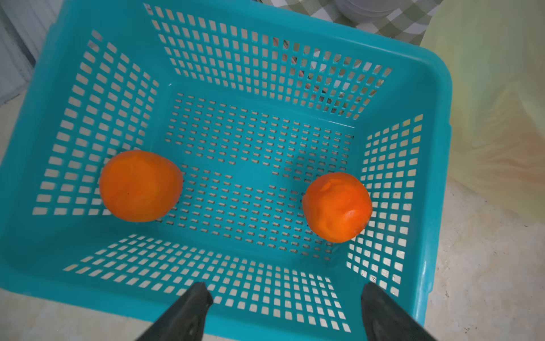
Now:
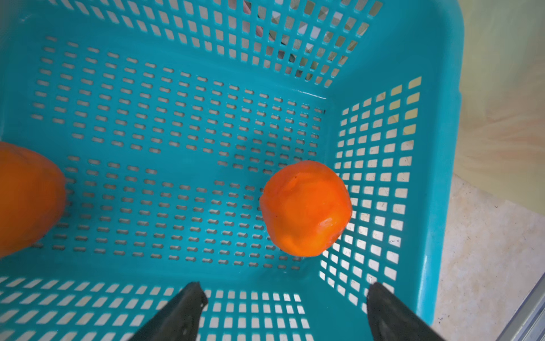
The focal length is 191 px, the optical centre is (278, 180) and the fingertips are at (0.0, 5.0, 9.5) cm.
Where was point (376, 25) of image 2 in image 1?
[389, 81]
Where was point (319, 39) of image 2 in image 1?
[348, 89]
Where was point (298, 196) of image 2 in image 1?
[331, 194]
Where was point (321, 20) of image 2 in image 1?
[350, 79]
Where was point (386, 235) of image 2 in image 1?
[397, 227]
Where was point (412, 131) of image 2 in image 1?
[416, 151]
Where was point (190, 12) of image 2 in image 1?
[265, 77]
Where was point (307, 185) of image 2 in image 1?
[338, 187]
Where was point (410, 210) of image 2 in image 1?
[415, 207]
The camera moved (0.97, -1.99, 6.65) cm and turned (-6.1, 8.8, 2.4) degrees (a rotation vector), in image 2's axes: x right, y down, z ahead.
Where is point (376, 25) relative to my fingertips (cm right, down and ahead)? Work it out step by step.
Match in image 1: (389, 81)
Lens distortion: small
Without the rotation = (389, 81) rotated by (6.1, -8.8, -2.4) degrees = (354, 58)
Disparity in y = 58 − 25 = 33 px
Pixels from centre = 58 − 180 = -122 px
Depth = (focal length × move down − pixels from centre × move ahead) ÷ disparity = (191 × (-1.99) − (-122) × 6.65) ÷ 33 = (-380.09 − (-811.3)) ÷ 33 = 431.21 ÷ 33 = 13.1 cm
Right of the camera ≈ 6.7 cm
Down from the camera ≈ -10.0 cm
From the fingertips = (right, down, depth) − fingertips = (6.7, -10.0, 13.1) − (0.0, 5.0, 9.5) = (6.7, -15.0, 3.6) cm
Between the fingers? no
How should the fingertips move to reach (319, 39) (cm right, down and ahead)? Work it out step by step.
Match in image 1: (348, 89)
Lens distortion: small
Without the rotation = (348, 89) rotated by (6.1, -8.8, -2.4) degrees = (315, 65)
Disparity in y = 65 − 39 = 26 px
Pixels from centre = 65 − 180 = -115 px
Depth = (focal length × move down − pixels from centre × move ahead) ÷ disparity = (191 × (-1.99) − (-115) × 6.65) ÷ 26 = (-380.09 − (-764.75)) ÷ 26 = 384.66 ÷ 26 = 14.8 cm
Right of the camera ≈ 3.1 cm
Down from the camera ≈ -10.2 cm
From the fingertips = (right, down, depth) − fingertips = (3.1, -10.2, 14.8) − (0.0, 5.0, 9.5) = (3.1, -15.2, 5.3) cm
Between the fingers? no
